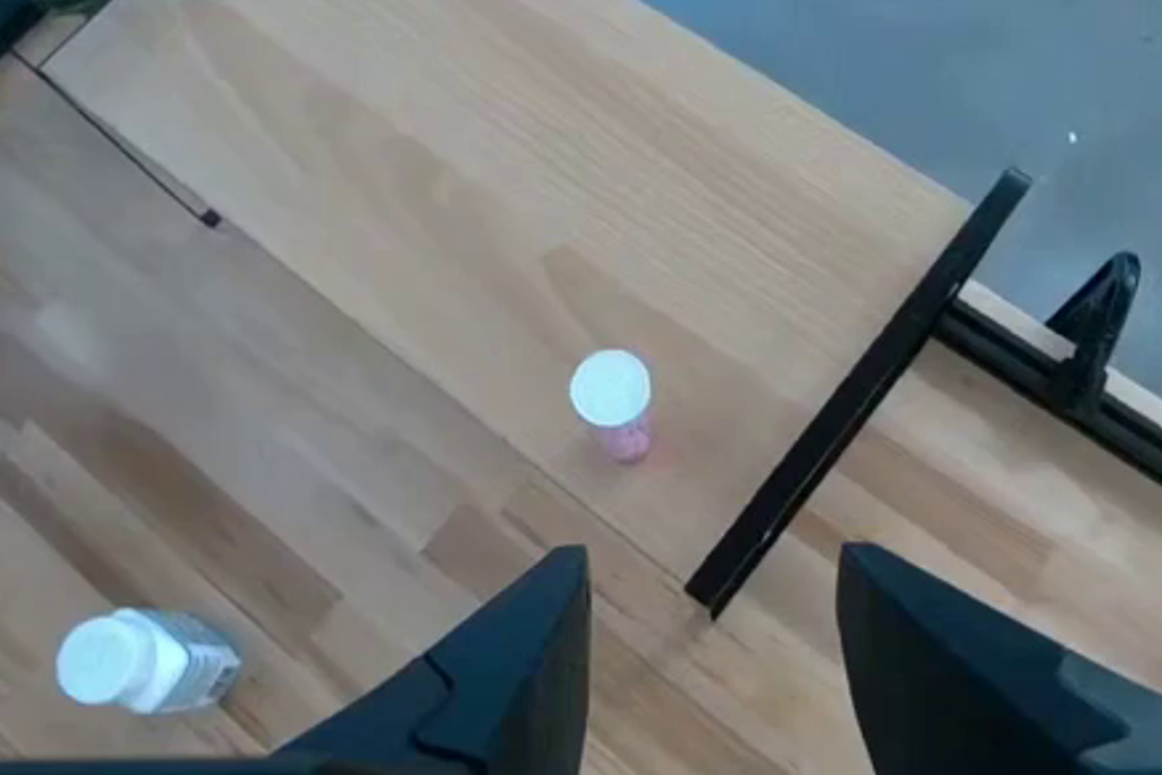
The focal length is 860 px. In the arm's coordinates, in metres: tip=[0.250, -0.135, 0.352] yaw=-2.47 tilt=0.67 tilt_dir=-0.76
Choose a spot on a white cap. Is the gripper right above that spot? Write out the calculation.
White cap: pixel (614, 380)
Going straight down, the gripper lands at: (739, 671)
Offset right in the image ~ -0.038 m
Offset up in the image ~ 0.085 m
Image right, in the arm's axes = (cos(yaw), sin(yaw)) = (cos(-2.47), sin(-2.47)) = (-0.783, -0.622)
Image up, in the arm's axes = (-sin(yaw), cos(yaw)) = (0.622, -0.783)
Move = offset right * image right + offset up * image up = -0.038 * (-0.783, -0.622) + 0.085 * (0.622, -0.783) = (0.083, -0.043) m
Target = tip + move = (0.250, -0.135) + (0.083, -0.043) = (0.333, -0.178) m
Length of the move = sqrt(0.083**2 + (-0.043)**2) = 0.093 m
Lined up (within 0.02 m)? 0.093 >= 0.02, so no
